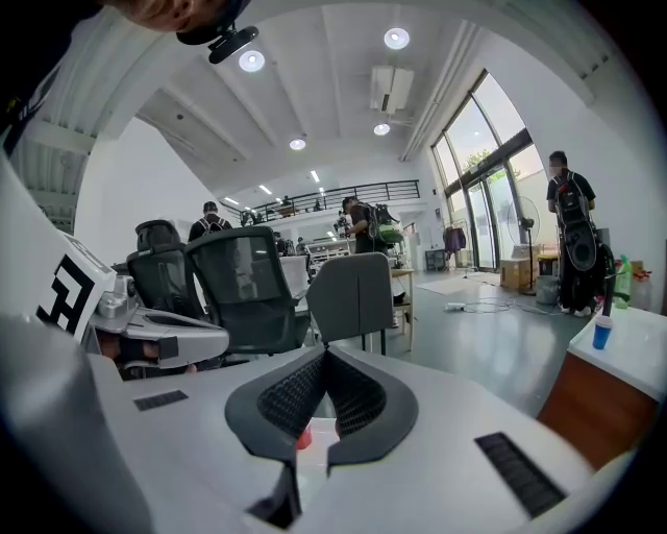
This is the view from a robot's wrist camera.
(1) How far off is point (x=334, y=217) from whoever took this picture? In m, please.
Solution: 5.28
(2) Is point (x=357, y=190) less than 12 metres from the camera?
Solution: Yes.
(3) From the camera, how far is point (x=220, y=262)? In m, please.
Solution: 0.60
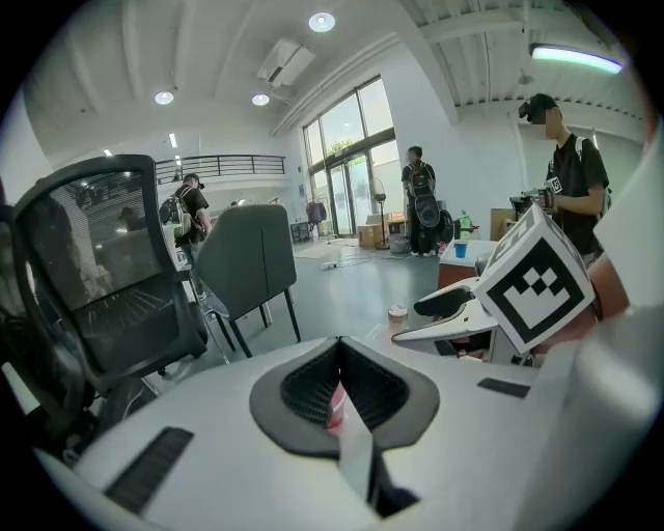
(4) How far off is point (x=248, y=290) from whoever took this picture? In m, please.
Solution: 0.56
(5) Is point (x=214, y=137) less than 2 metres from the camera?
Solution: No.
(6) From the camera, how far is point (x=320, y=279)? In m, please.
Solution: 1.92
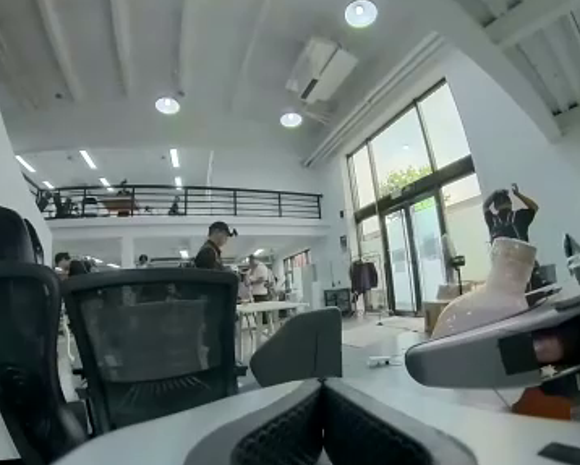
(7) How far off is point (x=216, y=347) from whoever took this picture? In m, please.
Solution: 0.70
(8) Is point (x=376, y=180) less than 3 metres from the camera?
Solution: No.
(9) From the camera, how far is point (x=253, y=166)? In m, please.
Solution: 6.01
